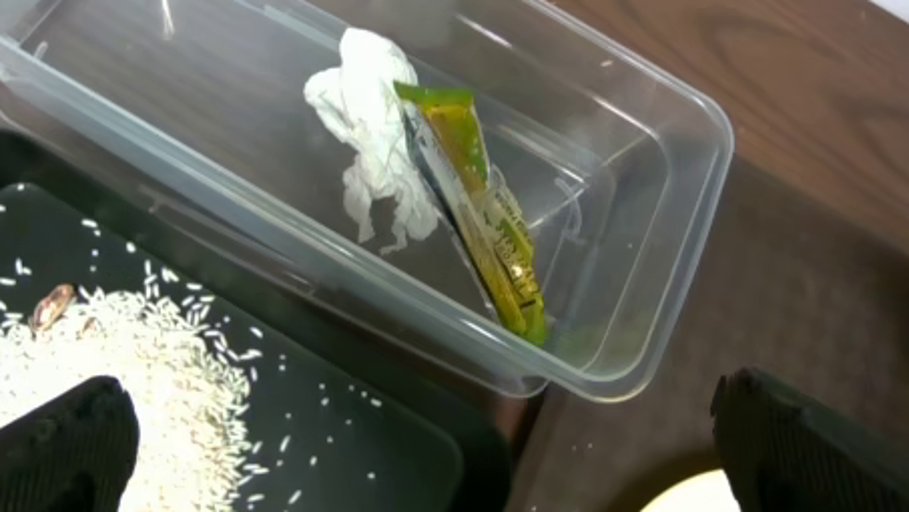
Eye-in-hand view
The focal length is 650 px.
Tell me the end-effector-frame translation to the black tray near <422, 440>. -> Right by 0.1 in / down by 6.6 in / forward by 5.7 in
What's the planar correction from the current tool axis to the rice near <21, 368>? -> Left by 6.7 in / down by 4.8 in
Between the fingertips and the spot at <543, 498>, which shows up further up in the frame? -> The fingertips
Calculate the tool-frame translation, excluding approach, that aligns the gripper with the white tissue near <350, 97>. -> Left by 1.3 in / down by 1.2 in
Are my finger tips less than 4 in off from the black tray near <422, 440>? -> No
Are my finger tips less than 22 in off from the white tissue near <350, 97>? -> Yes
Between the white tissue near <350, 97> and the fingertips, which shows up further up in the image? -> The white tissue near <350, 97>
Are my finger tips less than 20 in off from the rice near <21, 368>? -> Yes
